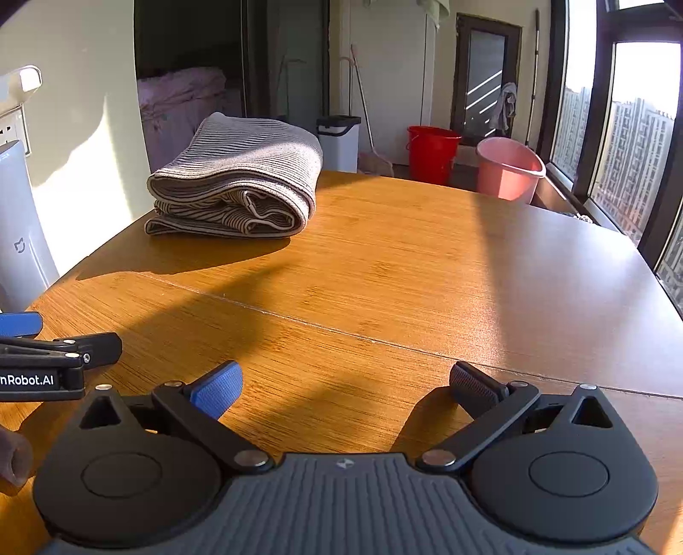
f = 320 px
Depth ordering question: pixel column 597, row 197 in front of pixel column 322, row 328 relative to the camera?
A: Yes
B: No

B

closer one? pixel column 593, row 172 / pixel column 252, row 325
A: pixel column 593, row 172
B: pixel column 252, row 325

B

Which of pixel column 394, row 74 and pixel column 246, row 430 is the camera farther from?
A: pixel column 246, row 430
B: pixel column 394, row 74

B

Tell me how far it is between pixel column 597, row 197 and pixel column 322, row 328.
A: 110.4 centimetres
B: 165.0 centimetres

B

